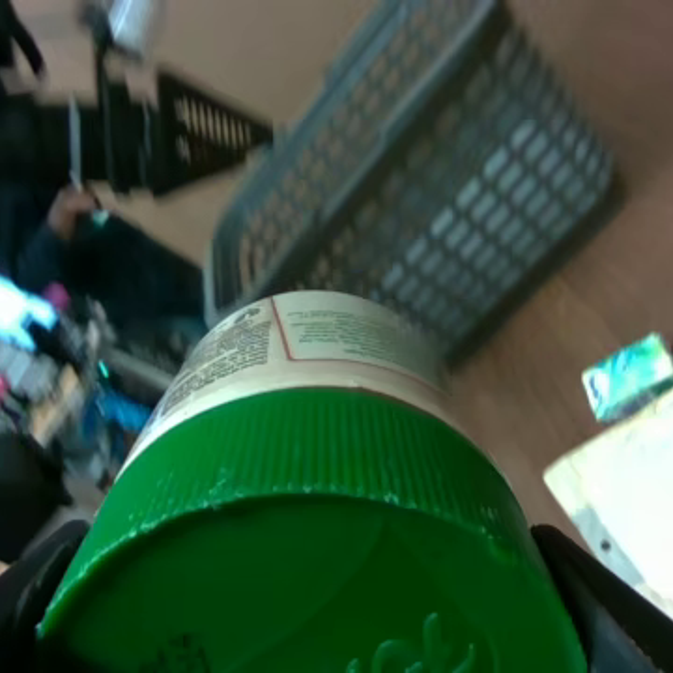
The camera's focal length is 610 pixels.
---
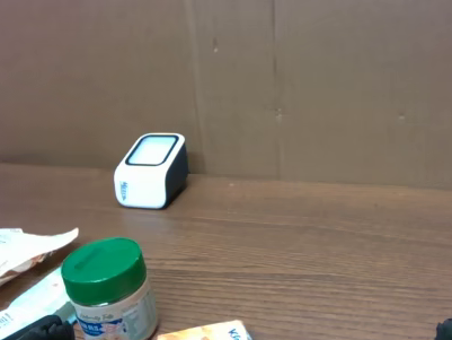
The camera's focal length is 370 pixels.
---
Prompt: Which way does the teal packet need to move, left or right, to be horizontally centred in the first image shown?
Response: left

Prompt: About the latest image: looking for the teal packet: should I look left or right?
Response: left

